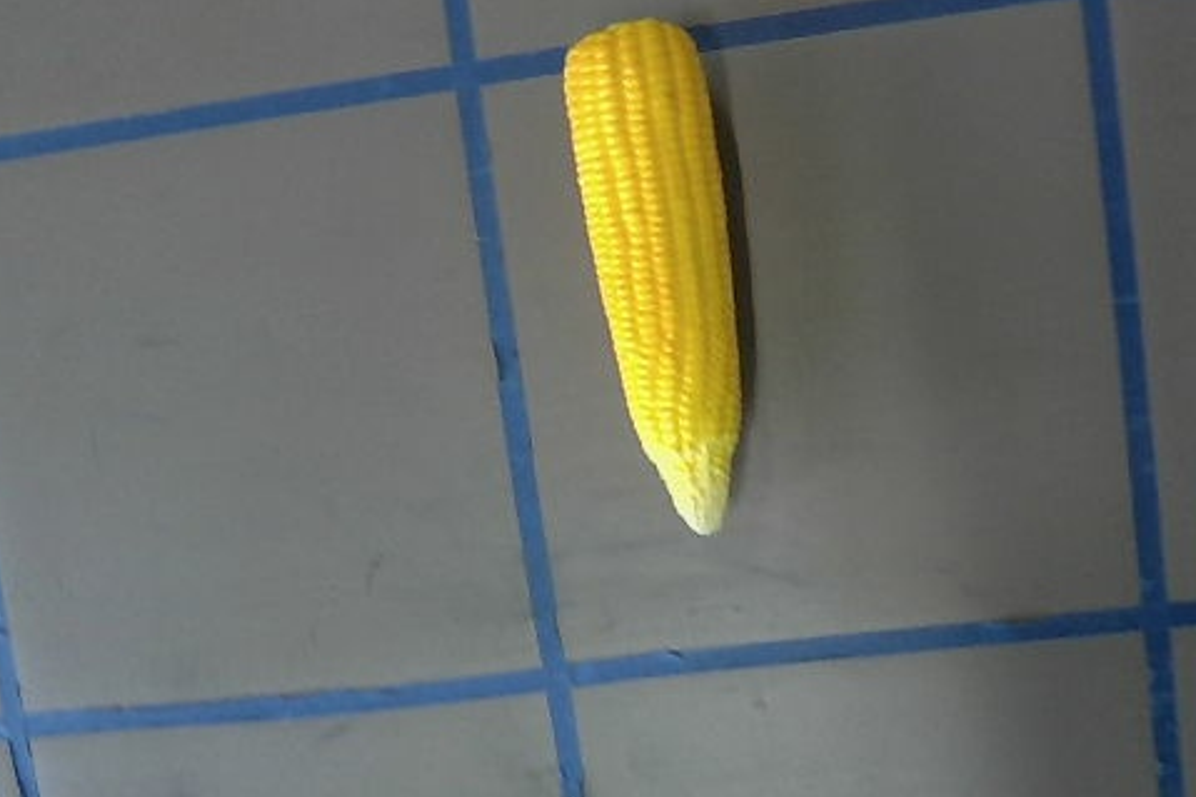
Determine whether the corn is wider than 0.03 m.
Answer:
yes
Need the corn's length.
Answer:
0.184 m
